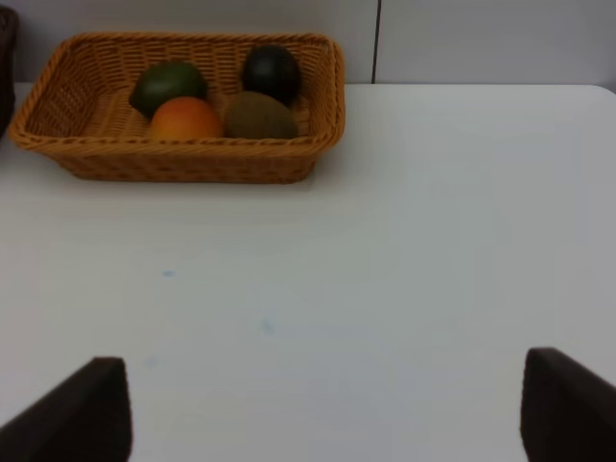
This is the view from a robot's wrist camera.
[INFO] farther from camera (the orange basket at (184, 159) vs pixel (332, 62)): pixel (332, 62)
[INFO] distance from camera to pixel (169, 325): 40 centimeters
[INFO] pixel (145, 27) depth: 59 centimeters
[INFO] spatial distance the orange basket at (184, 159) to pixel (484, 418): 29 centimeters
[INFO] pixel (484, 418) camera depth: 35 centimeters
[INFO] estimated 3D distance, pixel (577, 242) to pixel (332, 62): 26 centimeters
[INFO] extra camera distance pixel (444, 157) compared to pixel (290, 307): 12 centimeters
